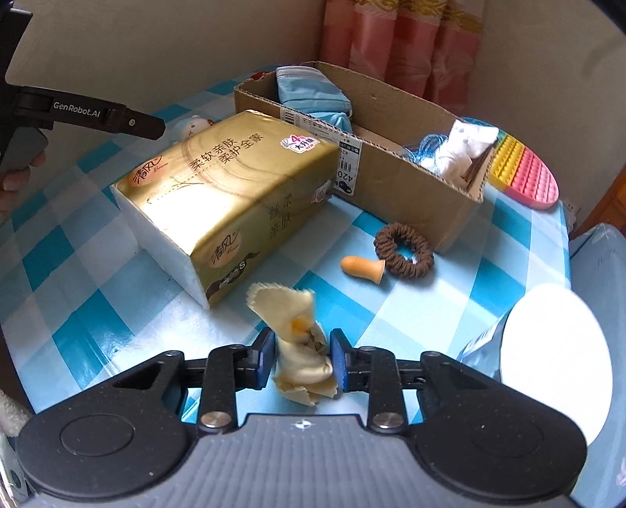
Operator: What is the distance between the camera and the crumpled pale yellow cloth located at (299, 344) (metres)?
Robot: 0.122 m.
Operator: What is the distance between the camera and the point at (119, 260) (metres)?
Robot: 0.195 m.
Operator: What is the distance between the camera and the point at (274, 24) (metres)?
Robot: 0.391 m.
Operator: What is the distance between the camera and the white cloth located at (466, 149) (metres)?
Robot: 0.217 m.
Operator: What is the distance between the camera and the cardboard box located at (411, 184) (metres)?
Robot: 0.191 m.
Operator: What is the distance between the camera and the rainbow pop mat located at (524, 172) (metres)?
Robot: 0.312 m.
